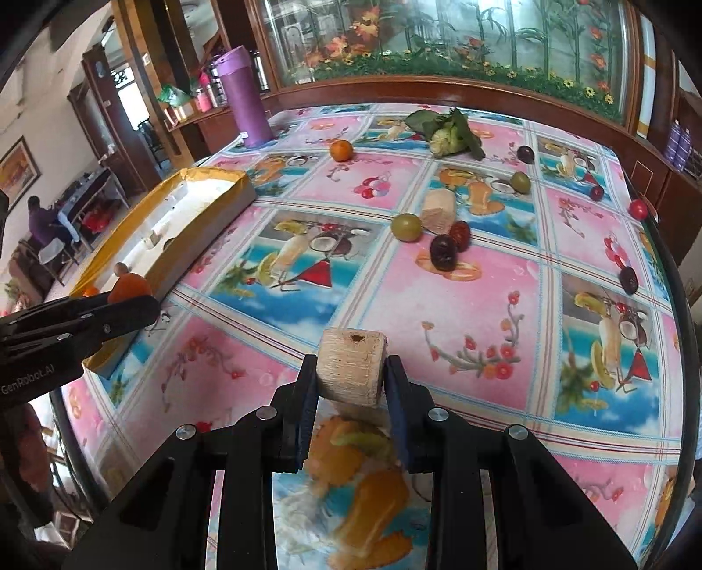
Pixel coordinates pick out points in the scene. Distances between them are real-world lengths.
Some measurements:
Please estimate how far pixel (x=515, y=264) lies from pixel (x=557, y=400).
Answer:
114 mm
Please estimate how far pixel (x=276, y=475) lies from pixel (x=483, y=214).
Answer:
271 mm
Please estimate how far pixel (x=332, y=325) lies from pixel (x=504, y=375).
Answer:
120 mm
Checking: how far is pixel (x=332, y=325) from my camera right now?
Answer:
186 mm
